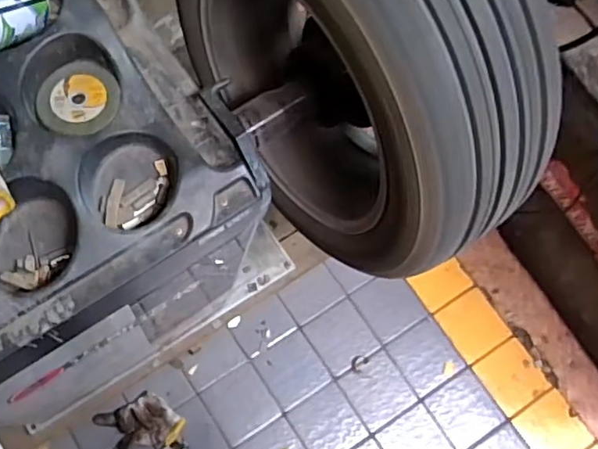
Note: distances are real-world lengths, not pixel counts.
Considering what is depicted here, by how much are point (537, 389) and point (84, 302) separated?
1328 millimetres

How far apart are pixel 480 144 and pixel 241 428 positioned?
1.001 m

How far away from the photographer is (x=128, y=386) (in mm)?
1357

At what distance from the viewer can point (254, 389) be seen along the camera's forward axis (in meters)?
1.458

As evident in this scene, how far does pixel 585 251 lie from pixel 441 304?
342 millimetres

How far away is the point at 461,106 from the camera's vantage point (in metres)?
0.647

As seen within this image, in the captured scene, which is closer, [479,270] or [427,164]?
[427,164]

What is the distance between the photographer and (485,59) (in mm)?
648

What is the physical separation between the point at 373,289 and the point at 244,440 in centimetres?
50.5

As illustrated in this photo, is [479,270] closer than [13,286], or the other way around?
[13,286]

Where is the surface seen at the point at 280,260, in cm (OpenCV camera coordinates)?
(-5.4, 9.2, 145.2)

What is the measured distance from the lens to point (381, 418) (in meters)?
1.516

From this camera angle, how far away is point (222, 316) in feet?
4.636

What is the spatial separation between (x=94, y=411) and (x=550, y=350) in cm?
117.3

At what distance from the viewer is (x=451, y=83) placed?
0.638 meters

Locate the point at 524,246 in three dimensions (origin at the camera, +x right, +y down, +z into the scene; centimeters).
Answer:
(55.6, 6.2, 161.9)

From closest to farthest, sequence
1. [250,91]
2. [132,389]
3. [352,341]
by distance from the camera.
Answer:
[250,91] → [132,389] → [352,341]

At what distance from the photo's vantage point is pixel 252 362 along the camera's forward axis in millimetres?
1473

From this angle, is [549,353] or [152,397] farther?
[549,353]

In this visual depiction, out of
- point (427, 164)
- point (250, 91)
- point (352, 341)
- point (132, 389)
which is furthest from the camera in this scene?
point (352, 341)

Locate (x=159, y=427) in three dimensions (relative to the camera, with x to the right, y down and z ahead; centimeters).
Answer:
(-34.0, 49.4, 136.8)

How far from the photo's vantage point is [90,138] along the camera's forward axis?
628 mm

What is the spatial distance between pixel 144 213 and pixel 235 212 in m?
0.108
